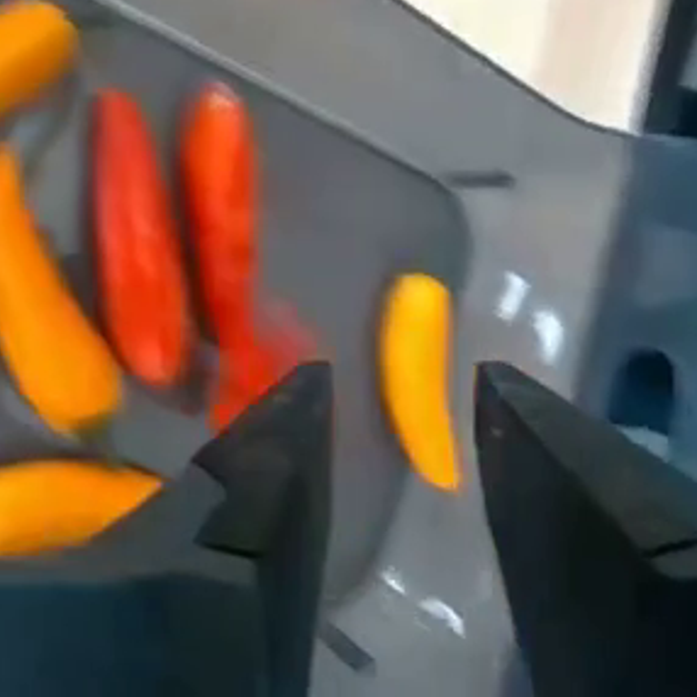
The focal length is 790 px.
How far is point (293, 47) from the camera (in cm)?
18.9
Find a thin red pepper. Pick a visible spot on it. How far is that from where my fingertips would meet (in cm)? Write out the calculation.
Where the fingertips would meet: at (414, 402), depth ≈ 11.0 cm
Thin red pepper: at (145, 296), depth ≈ 15.9 cm
Forward = object depth - fingertip depth = 15.9 - 11.0 = 4.9 cm
Right of the fingertips ≈ -4.9 cm
Down from the fingertips ≈ -1.3 cm
Distance = √(forward² + right² + down²) = √(4.9² + (-4.9)² + (-1.3)²) = 7.1 cm
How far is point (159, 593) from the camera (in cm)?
3.5
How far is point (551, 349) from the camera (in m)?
0.25
